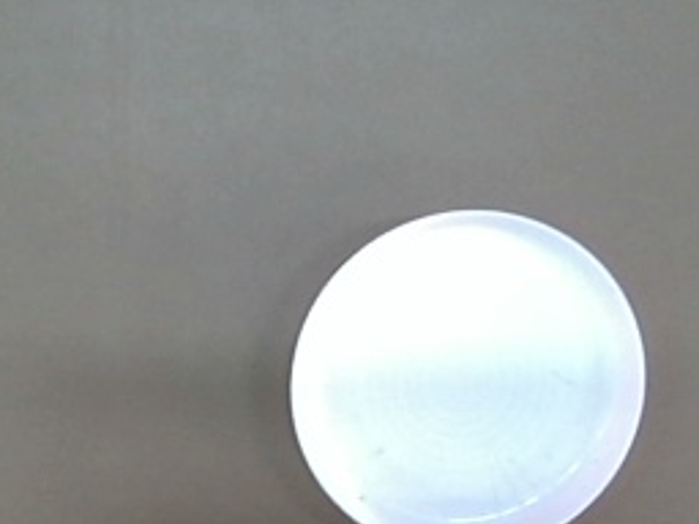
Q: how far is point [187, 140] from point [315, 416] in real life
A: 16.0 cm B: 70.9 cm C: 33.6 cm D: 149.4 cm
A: A: 16.0 cm
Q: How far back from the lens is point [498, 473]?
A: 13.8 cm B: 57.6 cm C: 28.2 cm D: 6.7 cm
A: B: 57.6 cm
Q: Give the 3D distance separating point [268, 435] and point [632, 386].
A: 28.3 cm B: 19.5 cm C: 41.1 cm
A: B: 19.5 cm
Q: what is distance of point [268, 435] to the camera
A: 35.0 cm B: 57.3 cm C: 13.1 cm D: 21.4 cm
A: B: 57.3 cm
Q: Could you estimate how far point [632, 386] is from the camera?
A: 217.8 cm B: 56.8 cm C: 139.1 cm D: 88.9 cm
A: B: 56.8 cm
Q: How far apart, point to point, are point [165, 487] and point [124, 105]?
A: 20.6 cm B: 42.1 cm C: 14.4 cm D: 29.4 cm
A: A: 20.6 cm
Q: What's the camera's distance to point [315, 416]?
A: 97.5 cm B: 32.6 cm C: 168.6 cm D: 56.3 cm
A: D: 56.3 cm
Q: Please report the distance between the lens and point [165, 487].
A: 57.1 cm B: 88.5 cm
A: A: 57.1 cm
